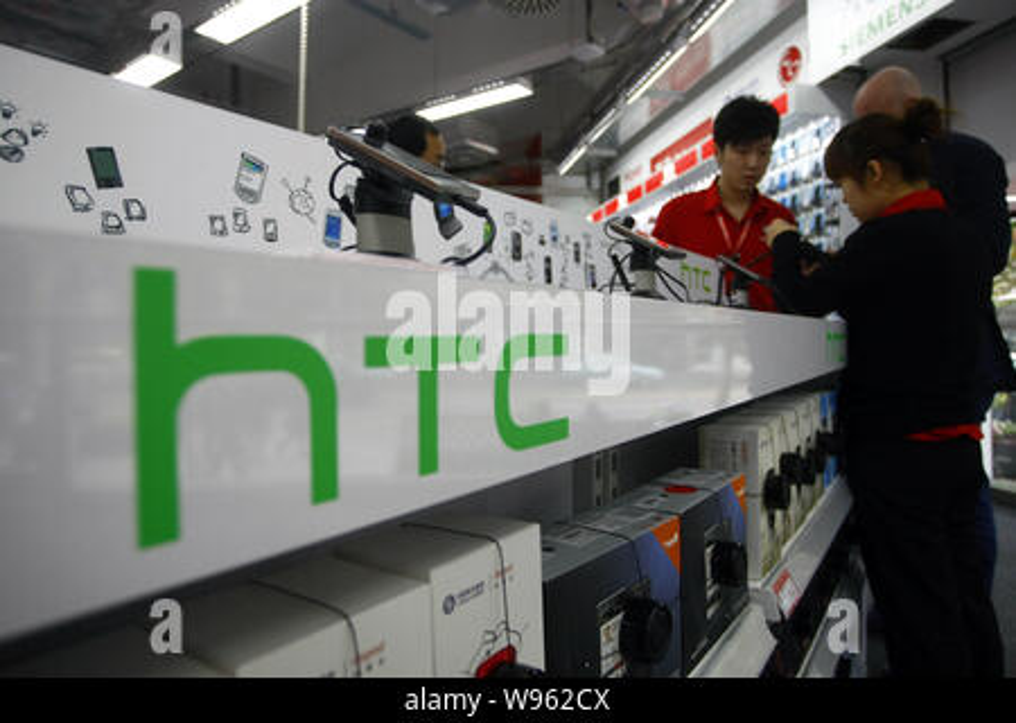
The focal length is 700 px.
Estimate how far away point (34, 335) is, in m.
0.479
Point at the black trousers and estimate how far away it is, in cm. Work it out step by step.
Position in the image: (926, 554)
Endpoints: (899, 441), (953, 674)
Size in the image = sqrt((953 - 899)**2 + (674 - 441)**2) = 239 px
Actual size ~ 61.9 cm
Distance = focal length * actual size / size in the image = 700 * 61.9 / 239 = 181.3 cm
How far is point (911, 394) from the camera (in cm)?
182.0
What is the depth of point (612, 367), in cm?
81.2
